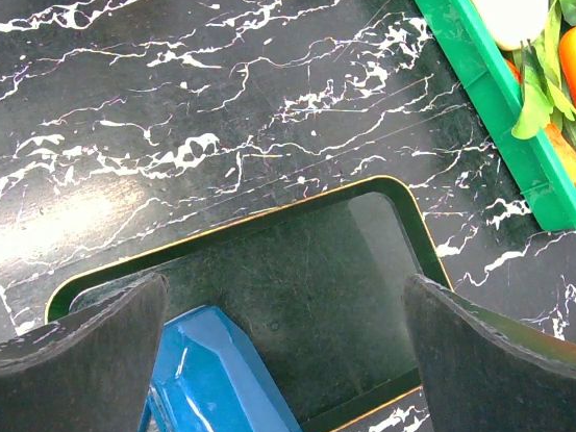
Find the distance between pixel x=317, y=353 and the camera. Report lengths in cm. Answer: 34.0 centimeters.
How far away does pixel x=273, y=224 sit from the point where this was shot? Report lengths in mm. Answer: 355 millimeters.
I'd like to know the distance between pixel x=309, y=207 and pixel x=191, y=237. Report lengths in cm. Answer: 10.7 centimeters.
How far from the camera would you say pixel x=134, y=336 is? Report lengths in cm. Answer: 11.7 centimeters.
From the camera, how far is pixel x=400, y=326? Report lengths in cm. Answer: 36.2 centimeters.
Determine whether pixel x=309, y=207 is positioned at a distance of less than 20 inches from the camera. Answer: Yes.
